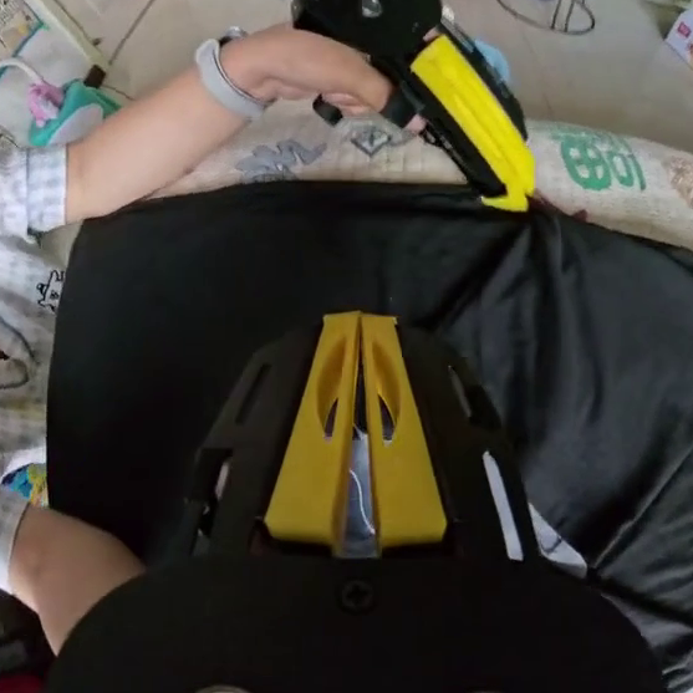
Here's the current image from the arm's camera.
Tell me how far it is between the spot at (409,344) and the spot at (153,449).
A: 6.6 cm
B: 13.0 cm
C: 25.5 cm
C
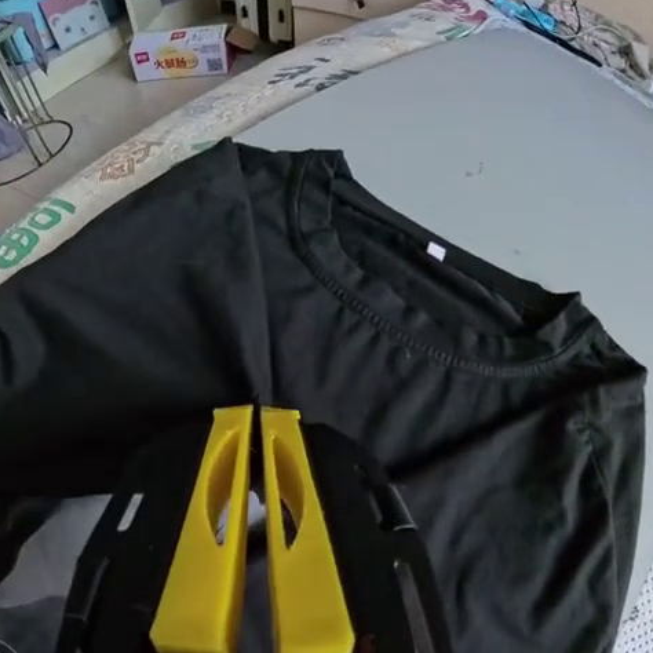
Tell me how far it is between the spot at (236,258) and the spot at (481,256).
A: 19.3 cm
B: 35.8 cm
A
